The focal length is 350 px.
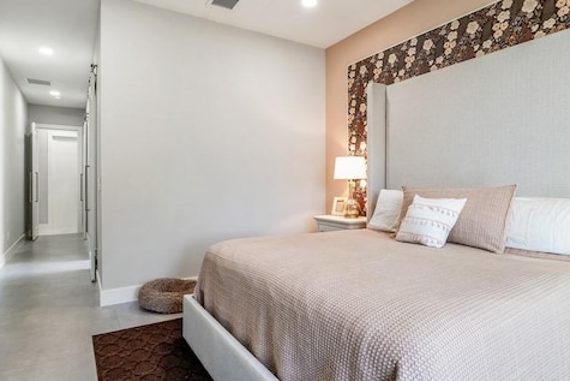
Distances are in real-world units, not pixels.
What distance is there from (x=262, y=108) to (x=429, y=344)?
3314 millimetres

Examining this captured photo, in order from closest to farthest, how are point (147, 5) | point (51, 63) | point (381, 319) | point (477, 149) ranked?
1. point (381, 319)
2. point (477, 149)
3. point (147, 5)
4. point (51, 63)

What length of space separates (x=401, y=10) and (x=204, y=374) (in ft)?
11.2

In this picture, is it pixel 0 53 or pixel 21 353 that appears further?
pixel 0 53

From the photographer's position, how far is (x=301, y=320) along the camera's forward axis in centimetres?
127

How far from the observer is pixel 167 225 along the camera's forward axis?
340 cm

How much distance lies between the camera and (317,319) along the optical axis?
1.20 m

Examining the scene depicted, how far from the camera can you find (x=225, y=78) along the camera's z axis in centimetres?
366

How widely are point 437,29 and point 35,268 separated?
5.22 meters

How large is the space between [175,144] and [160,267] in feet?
3.84

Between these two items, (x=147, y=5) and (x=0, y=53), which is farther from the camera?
(x=0, y=53)

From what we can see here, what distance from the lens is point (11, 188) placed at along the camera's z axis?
5.32 m

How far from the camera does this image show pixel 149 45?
326 cm

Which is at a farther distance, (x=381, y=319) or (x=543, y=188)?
(x=543, y=188)

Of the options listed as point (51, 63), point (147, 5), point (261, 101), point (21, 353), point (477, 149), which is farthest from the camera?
point (51, 63)

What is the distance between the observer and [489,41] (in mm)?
2629

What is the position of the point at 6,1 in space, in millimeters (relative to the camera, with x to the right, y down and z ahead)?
(-2517, -1708, 3191)

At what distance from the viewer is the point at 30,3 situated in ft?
10.5

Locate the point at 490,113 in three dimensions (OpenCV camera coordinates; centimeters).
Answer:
(151, -57, 256)

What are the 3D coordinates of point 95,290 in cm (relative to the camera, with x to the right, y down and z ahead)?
(-187, 98, 356)

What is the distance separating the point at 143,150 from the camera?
10.7ft

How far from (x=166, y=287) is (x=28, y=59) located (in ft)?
12.5

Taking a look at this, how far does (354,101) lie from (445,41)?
1.19m
